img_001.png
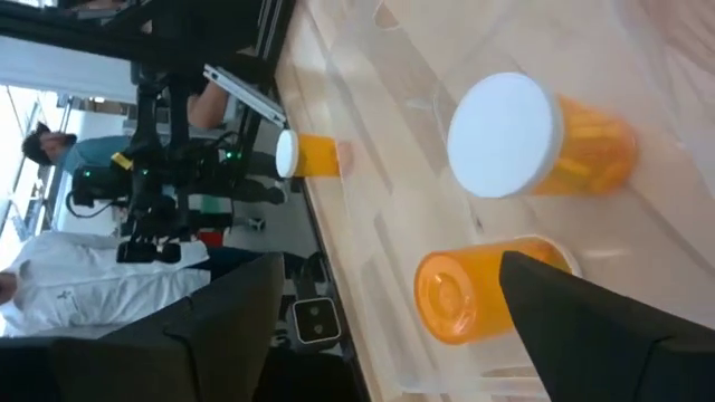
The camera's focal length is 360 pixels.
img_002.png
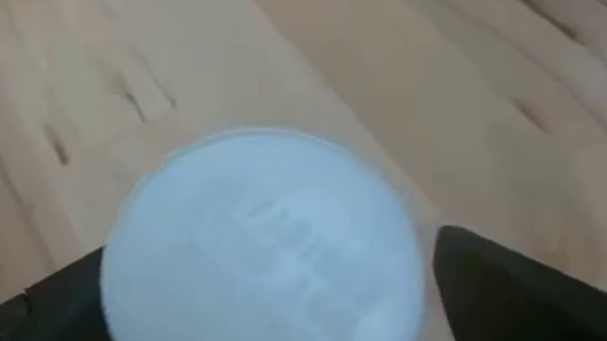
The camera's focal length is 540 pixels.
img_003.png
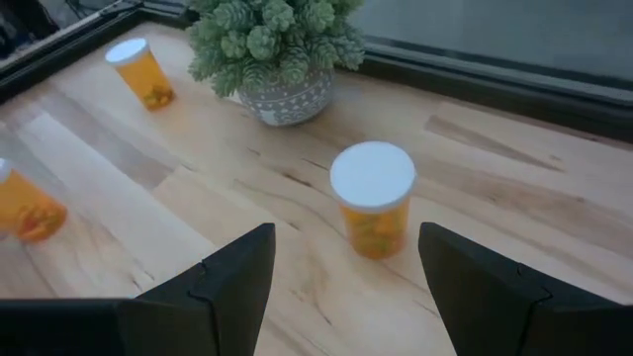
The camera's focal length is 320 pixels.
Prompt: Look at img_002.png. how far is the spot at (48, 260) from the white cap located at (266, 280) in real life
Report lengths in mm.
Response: roughly 91 mm

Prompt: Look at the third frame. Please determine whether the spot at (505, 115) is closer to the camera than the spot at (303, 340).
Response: nope

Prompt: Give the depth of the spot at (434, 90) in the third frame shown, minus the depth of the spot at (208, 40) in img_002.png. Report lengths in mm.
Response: 123 mm

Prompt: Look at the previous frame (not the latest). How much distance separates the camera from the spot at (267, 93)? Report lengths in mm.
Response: roughly 168 mm

